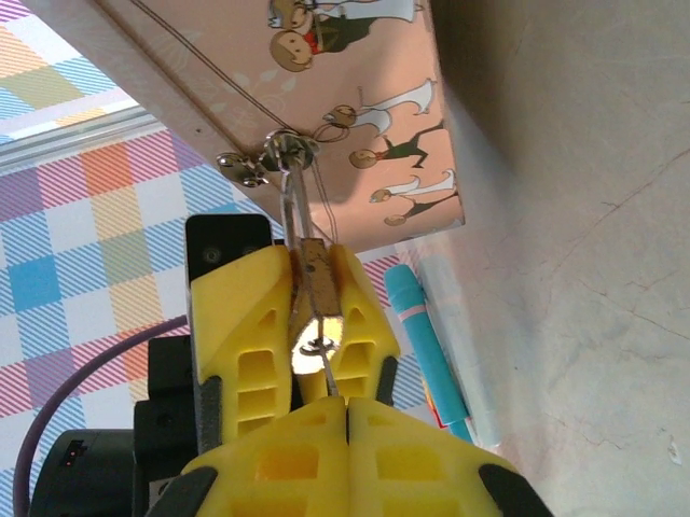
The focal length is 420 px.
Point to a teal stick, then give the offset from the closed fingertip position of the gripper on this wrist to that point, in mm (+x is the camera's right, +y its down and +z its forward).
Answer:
[421, 323], offset (98, 43, 427)

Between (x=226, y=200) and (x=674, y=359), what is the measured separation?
731 mm

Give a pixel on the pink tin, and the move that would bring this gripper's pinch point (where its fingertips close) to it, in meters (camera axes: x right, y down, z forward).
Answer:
(356, 97), offset (0.004, -0.086, 0.041)

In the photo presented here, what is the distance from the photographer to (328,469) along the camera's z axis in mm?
64

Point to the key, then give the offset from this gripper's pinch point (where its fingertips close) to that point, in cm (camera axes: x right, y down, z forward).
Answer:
[329,375], offset (-0.4, -0.3, 2.6)

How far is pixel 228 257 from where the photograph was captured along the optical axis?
0.198 meters

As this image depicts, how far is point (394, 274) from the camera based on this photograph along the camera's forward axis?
547mm

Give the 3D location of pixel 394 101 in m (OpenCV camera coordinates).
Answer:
(0.018, -0.052, 0.139)

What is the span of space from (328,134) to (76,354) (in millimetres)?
796

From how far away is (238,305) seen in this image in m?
0.111

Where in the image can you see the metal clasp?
[268,151]

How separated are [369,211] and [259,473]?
0.143 m

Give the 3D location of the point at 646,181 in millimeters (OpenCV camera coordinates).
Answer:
(94, -24, 128)

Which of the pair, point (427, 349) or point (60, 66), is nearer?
point (427, 349)

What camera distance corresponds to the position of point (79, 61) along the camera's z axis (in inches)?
25.08

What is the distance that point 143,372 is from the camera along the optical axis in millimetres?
746

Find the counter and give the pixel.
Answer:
(582, 270)

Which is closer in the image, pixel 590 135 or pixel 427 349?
pixel 590 135

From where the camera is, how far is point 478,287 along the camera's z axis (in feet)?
1.058

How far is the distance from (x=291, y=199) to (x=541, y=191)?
11.8 cm

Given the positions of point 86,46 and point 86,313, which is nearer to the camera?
point 86,46

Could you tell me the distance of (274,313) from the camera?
0.359 ft
